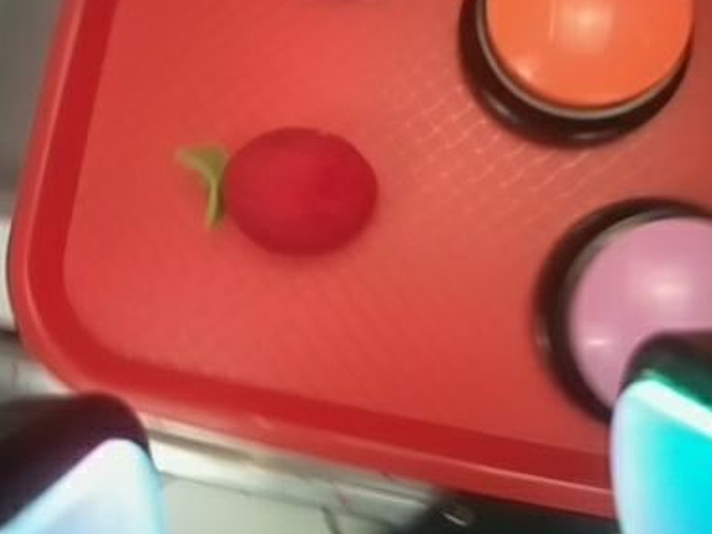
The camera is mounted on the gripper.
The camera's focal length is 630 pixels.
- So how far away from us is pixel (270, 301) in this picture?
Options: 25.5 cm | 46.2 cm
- 25.5 cm
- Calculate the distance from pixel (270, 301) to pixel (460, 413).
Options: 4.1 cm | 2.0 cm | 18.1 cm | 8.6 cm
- 8.6 cm
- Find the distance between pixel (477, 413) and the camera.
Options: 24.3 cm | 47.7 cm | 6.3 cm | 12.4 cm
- 24.3 cm
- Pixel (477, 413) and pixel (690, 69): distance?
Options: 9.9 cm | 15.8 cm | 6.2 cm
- 15.8 cm
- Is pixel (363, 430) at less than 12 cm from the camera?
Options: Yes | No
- No
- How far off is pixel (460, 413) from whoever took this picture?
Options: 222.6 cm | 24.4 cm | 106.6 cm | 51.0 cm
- 24.4 cm
